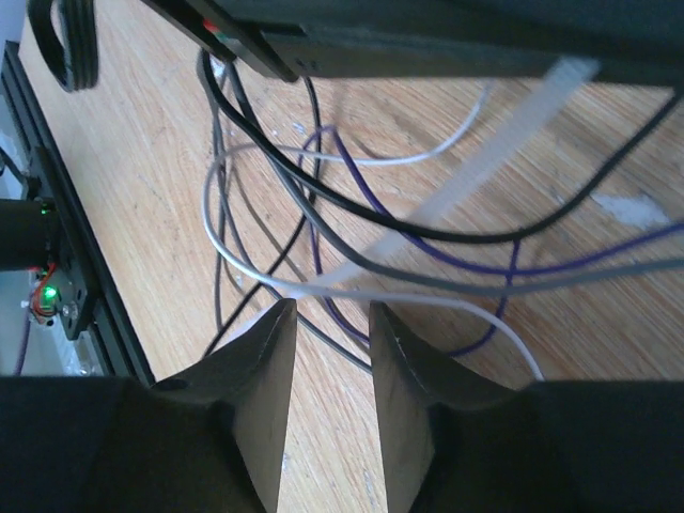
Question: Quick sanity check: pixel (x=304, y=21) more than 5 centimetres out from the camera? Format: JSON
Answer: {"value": true}

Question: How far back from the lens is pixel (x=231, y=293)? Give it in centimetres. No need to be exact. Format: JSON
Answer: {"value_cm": 22}

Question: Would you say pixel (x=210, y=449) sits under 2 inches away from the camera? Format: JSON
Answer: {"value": false}

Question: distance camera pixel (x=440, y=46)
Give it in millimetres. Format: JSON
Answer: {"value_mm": 67}

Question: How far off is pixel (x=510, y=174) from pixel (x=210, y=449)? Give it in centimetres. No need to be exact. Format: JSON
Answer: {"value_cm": 11}

